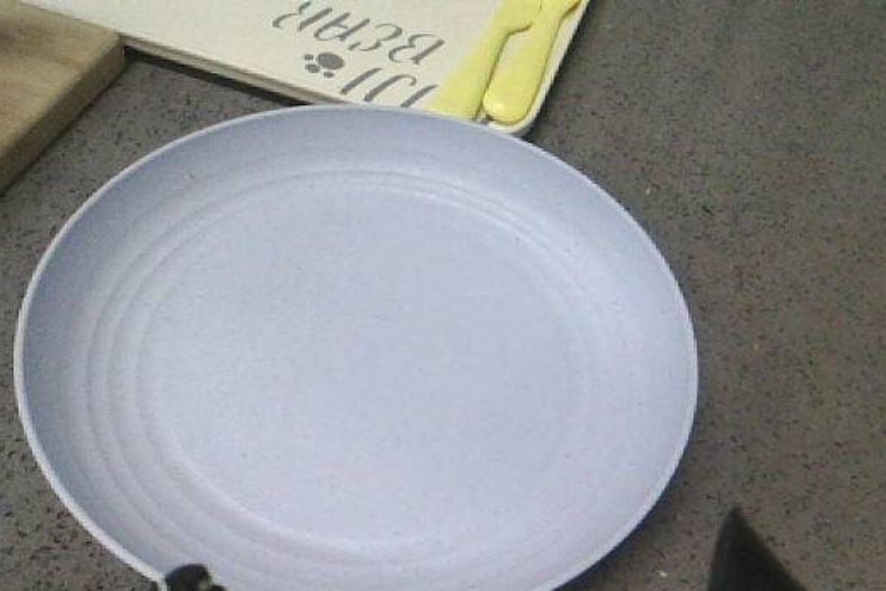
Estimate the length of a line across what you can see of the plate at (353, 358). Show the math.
Actual span ≈ 22.1 cm
Edge pixels: (16, 370), (696, 370)
Apparent span = 696 − 16 = 680 px
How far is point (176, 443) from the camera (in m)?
0.286
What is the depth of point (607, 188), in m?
0.386
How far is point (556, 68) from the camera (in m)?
0.412
